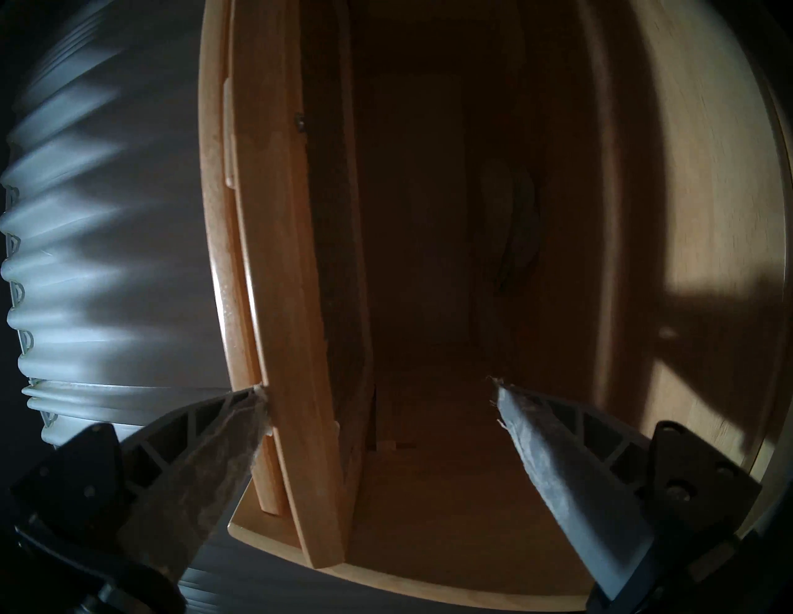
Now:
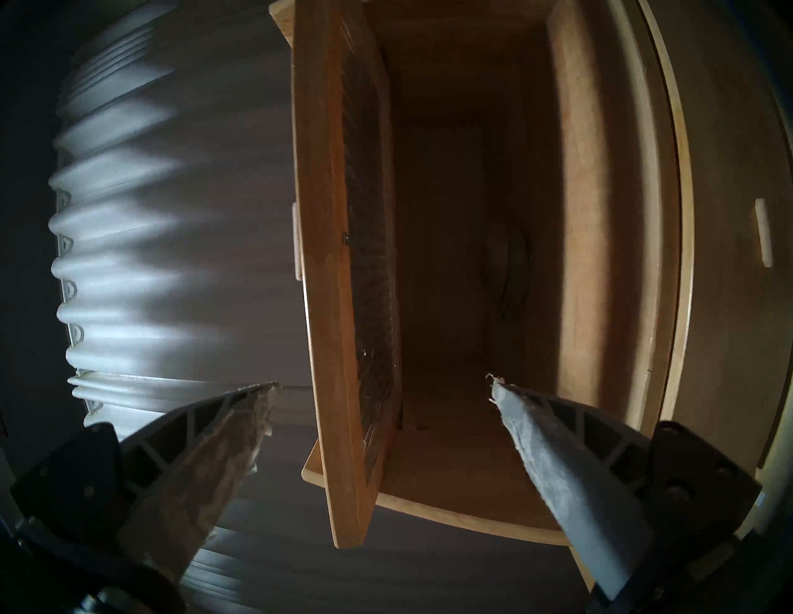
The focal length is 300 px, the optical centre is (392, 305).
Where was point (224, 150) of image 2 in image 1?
[170, 128]
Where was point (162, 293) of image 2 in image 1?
[105, 291]
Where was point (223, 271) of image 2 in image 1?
[169, 262]
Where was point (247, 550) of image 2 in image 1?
[220, 564]
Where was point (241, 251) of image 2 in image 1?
[188, 239]
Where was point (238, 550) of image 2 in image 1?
[211, 564]
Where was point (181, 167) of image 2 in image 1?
[126, 149]
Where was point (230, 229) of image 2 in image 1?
[176, 214]
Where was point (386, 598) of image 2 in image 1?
[370, 604]
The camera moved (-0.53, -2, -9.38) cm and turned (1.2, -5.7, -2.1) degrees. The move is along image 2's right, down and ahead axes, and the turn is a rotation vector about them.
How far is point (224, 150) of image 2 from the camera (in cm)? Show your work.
Match in image 1: (170, 128)
Lens distortion: too large to triangulate
Estimated depth ≈ 101.9 cm
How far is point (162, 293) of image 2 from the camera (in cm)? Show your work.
Match in image 1: (105, 291)
Lens distortion: too large to triangulate
Estimated depth ≈ 115.0 cm
